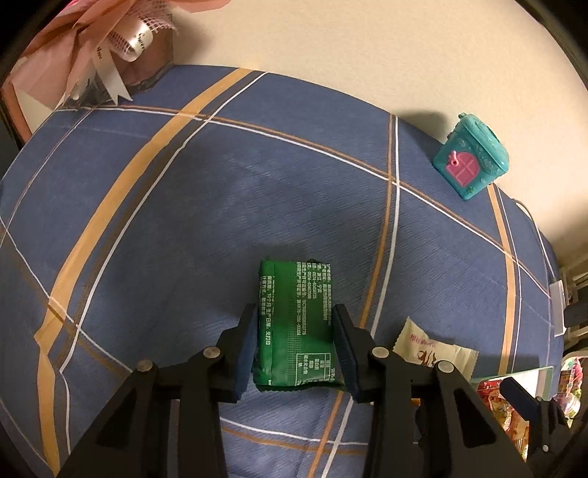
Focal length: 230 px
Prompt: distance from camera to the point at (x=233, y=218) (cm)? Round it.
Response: 15 centimetres

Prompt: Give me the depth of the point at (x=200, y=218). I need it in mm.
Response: 150 millimetres

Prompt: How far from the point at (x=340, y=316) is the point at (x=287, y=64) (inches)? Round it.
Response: 13 inches

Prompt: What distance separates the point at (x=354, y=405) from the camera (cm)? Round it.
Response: 12 centimetres

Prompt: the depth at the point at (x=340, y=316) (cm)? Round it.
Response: 10 centimetres

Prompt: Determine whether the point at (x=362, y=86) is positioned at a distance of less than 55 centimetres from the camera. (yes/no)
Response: yes

